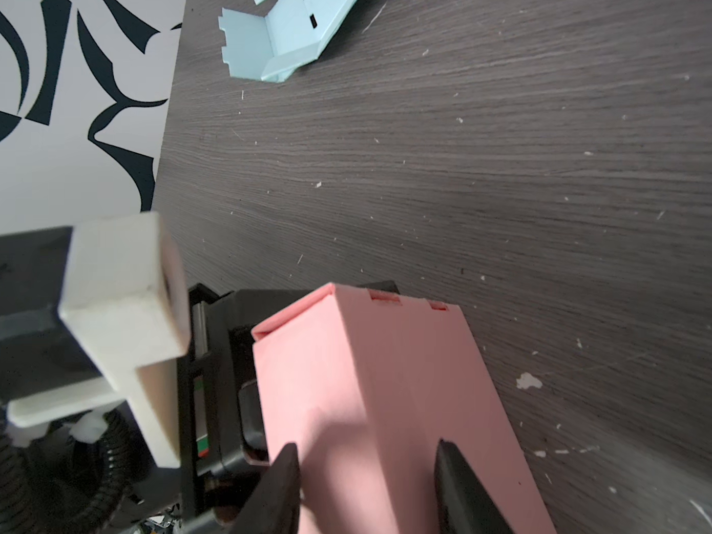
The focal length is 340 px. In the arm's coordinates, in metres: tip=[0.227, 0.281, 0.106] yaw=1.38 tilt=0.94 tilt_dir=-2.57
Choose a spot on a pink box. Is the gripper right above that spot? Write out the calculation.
Pink box: at (373, 376)
Where the gripper would land: (376, 459)
Error right in the picture ≈ -0.002 m
Error up in the picture ≈ 0.020 m
Picture right, in the arm's axes = (cos(yaw), sin(yaw)) = (cos(1.38), sin(1.38)) = (0.190, 0.982)
Picture up, in the arm's axes = (-sin(yaw), cos(yaw)) = (-0.982, 0.190)
Move = error right × picture right + error up × picture up = -0.002 × (0.190, 0.982) + 0.020 × (-0.982, 0.190) = (-0.020, 0.002) m
Target = tip + move = (0.227, 0.281) + (-0.020, 0.002) = (0.207, 0.283) m
Distance to move = √((-0.020)² + 0.002²) = 0.02010 m
Lined up (within 0.02 m)? 0.02010 ≥ 0.02, so no
